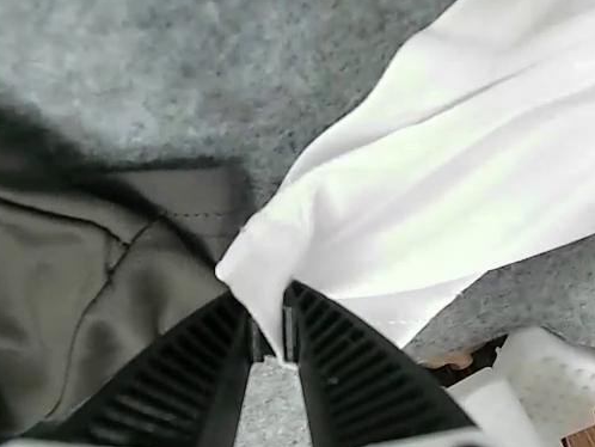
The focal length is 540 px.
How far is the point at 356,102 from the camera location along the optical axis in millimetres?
128

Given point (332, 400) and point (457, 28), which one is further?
point (457, 28)

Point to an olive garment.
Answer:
[49,276]

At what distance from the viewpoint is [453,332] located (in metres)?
0.202

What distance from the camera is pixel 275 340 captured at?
12.2cm

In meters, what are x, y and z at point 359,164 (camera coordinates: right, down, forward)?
(0.015, -0.014, 0.132)

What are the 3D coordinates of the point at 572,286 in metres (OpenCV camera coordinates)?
(0.099, 0.022, 0.198)

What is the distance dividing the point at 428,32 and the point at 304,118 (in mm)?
34

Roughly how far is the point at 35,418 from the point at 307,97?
117 mm

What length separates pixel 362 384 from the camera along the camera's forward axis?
0.095 metres

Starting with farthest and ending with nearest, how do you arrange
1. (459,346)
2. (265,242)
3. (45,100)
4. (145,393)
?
(459,346)
(265,242)
(45,100)
(145,393)

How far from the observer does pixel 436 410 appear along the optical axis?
87 millimetres

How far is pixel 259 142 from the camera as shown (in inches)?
5.13

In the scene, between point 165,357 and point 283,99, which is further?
point 283,99

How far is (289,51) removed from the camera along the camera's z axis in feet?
0.383

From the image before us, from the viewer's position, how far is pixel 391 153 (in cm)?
13.2

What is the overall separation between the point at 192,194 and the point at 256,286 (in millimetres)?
27
